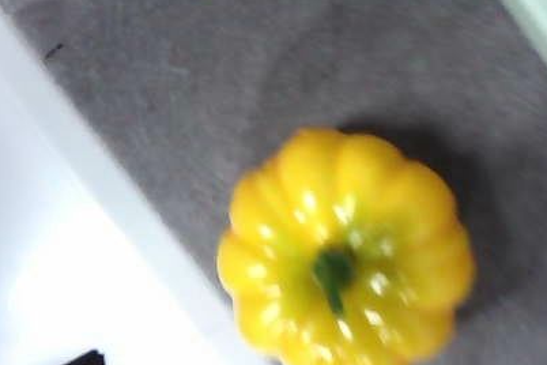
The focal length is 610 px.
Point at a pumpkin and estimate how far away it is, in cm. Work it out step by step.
Position in the image: (347, 256)
Edges: (231, 229), (468, 293)
Apparent size = sqrt((468 - 231)**2 + (293 - 229)**2) = 245 px
True size ~ 7.4 cm
Depth = focal length * true size / apparent size = 610 * 7.4 / 245 = 18.4 cm
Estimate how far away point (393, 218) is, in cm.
17.5
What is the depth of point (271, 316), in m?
0.18
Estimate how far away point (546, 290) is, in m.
0.22
